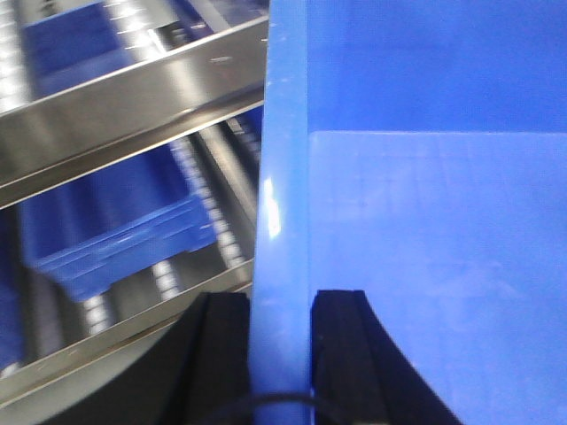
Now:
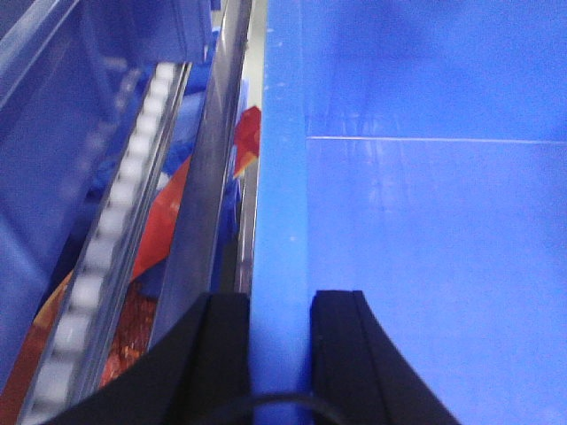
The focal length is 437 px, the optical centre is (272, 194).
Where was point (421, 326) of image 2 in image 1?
[418, 254]
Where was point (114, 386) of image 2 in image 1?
on the gripper
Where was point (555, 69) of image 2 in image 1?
out of view
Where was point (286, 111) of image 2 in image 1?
moved
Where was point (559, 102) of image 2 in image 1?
out of view
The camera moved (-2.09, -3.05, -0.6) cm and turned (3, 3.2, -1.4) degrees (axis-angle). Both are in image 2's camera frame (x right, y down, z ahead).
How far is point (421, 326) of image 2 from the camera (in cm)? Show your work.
Match in image 1: (418, 254)
Lens distortion: small
With the camera's turn undone = (418, 254) rotated by (-3, -3.2, 1.4) degrees = (391, 280)
Parallax in y = 280 - 326 = -46 px
Pixels from centre = 280 - 194 = 86 px
Depth = (focal length · move down - pixels from centre · move ahead) / parallax = (437 · (-3.05) - 86 · (-0.6)) / (-46) = (-1332.85 - (-51.6)) / (-46) = -1281.25 / (-46) = 27.9 cm
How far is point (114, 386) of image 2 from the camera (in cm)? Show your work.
Match in image 1: it moves with the camera, so can't triangulate
Estimated depth ≈ 7.3 cm
